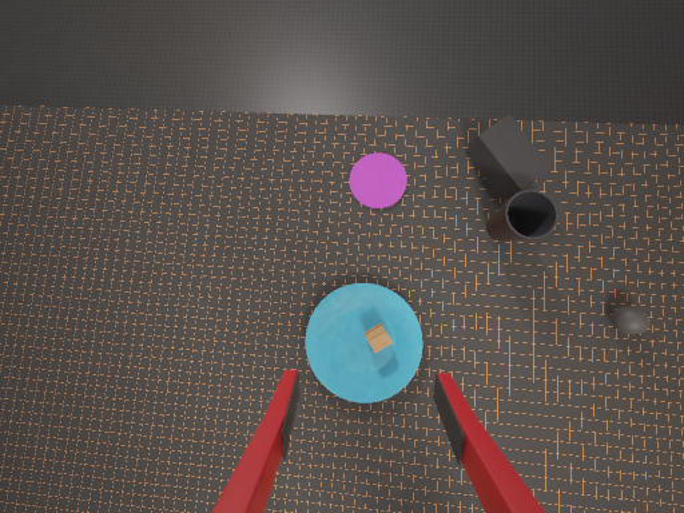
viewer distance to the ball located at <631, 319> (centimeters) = 40.2
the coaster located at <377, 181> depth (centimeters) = 47.7
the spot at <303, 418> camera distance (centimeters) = 44.6
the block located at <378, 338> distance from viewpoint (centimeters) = 42.0
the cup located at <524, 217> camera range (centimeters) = 43.4
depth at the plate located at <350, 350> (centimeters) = 44.9
